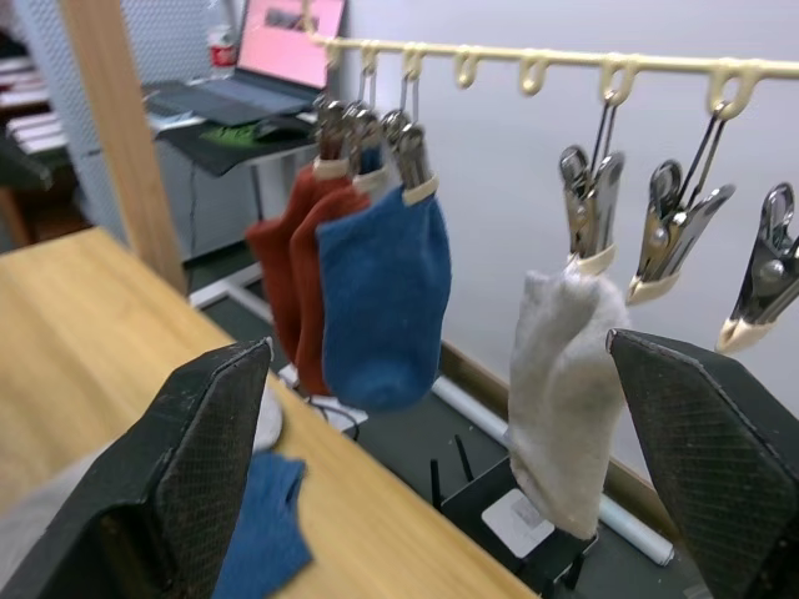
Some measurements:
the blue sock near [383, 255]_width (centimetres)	9
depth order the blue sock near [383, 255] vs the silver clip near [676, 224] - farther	blue sock
